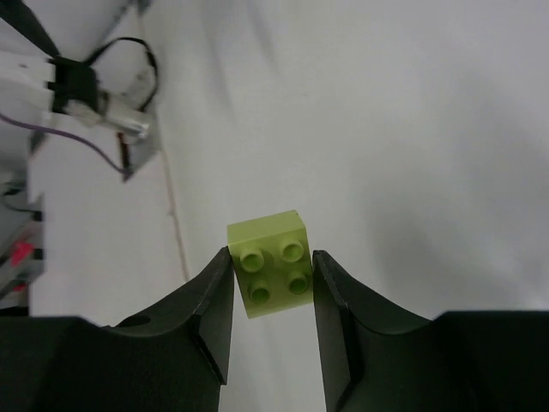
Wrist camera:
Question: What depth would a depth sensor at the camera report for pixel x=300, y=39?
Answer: 45.2 cm

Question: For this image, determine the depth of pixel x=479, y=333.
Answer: 3.3 cm

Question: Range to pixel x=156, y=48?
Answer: 67.5 cm

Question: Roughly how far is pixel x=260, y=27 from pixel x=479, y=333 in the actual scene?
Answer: 55.3 cm

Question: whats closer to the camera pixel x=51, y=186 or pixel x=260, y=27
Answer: pixel x=260, y=27

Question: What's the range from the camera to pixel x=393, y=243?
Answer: 33.9 cm

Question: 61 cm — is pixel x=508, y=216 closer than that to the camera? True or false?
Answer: true

